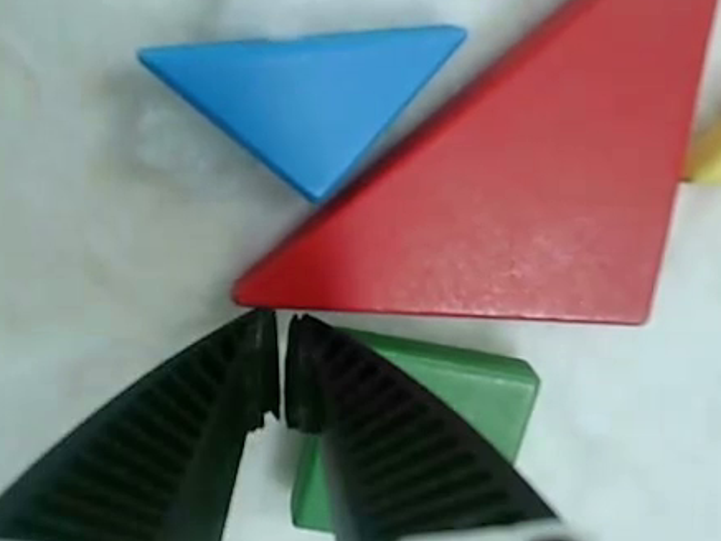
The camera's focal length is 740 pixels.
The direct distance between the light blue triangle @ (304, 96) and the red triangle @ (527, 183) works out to 39 millimeters.
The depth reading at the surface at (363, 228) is 119 millimeters.
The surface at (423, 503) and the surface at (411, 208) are 48 millimeters apart.
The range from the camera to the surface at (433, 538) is 81 millimeters.
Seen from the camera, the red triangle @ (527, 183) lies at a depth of 120 millimeters.
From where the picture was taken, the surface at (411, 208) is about 119 millimeters away.
